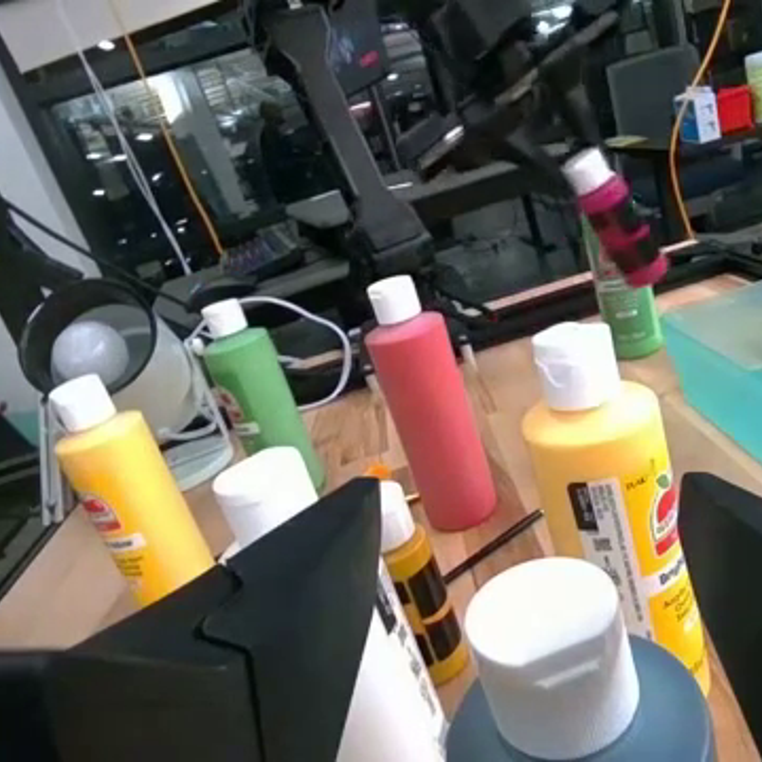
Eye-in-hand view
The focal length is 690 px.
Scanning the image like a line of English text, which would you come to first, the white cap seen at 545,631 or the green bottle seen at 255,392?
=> the green bottle
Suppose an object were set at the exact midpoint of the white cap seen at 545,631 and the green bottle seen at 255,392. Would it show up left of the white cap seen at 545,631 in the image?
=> yes
